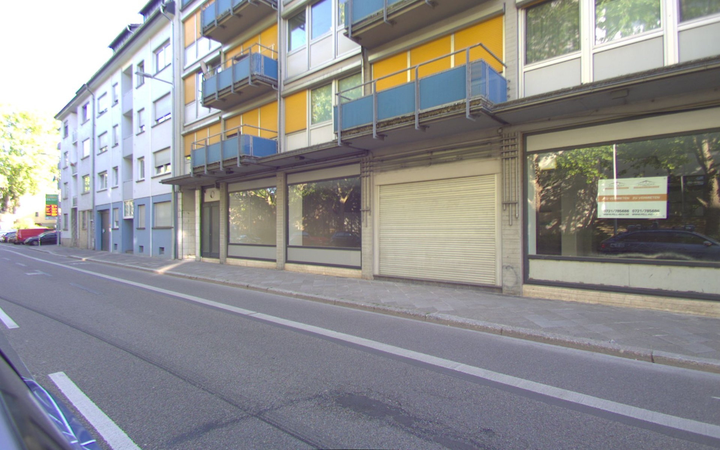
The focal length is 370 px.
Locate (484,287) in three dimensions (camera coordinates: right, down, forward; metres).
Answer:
(2.92, 1.39, 8.38)

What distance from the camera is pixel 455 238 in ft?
29.1

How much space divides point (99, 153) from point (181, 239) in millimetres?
16149

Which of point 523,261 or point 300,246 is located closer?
point 523,261

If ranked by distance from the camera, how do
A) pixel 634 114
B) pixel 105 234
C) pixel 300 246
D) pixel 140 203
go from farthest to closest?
pixel 105 234 > pixel 140 203 > pixel 300 246 > pixel 634 114

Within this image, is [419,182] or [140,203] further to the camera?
[140,203]

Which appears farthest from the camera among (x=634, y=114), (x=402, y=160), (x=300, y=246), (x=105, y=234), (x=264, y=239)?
(x=105, y=234)

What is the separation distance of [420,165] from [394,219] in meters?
1.55

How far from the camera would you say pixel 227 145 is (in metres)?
12.9

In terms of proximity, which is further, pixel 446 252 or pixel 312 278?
pixel 312 278

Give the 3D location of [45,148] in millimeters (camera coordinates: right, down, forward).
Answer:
(-64209, -15247, 77910)

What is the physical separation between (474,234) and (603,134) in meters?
3.09

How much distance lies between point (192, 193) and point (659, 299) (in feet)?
60.6

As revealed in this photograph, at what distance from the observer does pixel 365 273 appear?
10.6m

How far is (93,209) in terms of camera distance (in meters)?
28.8

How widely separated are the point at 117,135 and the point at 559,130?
27.8 metres

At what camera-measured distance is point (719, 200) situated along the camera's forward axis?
52.1 ft

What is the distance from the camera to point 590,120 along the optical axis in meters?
7.07

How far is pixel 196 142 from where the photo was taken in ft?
58.1

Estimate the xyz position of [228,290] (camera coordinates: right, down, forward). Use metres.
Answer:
(-3.50, 1.79, 10.40)

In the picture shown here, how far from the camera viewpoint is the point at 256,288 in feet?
33.0

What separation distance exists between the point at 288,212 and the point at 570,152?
875 cm

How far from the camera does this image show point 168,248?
19431 mm
